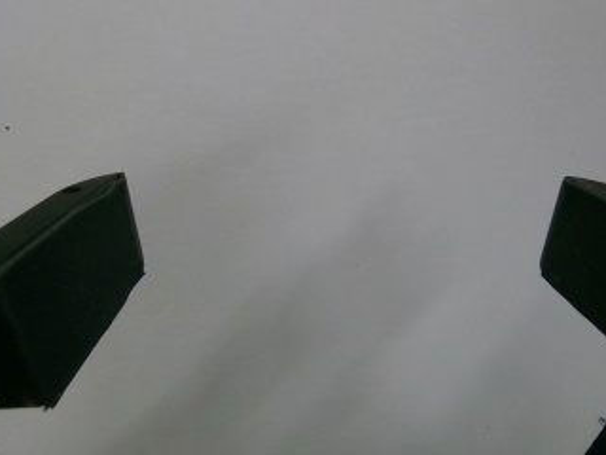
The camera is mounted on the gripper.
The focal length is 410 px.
**Question:** How far into the scene is the spot at (x=175, y=163), counting from the camera? Report lengths in mm. Roughly is fine.
**Answer:** Approximately 182 mm

**Question:** How far off is the spot at (x=495, y=283) from whoever took this picture? Report lengths in mm. Roughly is fine.
**Answer:** Approximately 163 mm

**Question:** Estimate depth: the spot at (x=605, y=67). Report lengths in mm. Roughly is fine.
**Answer:** Approximately 221 mm

**Question:** How much distance separates the camera from the spot at (x=455, y=192)? Report lengths in mm. Roughly is fine.
**Answer:** Approximately 181 mm

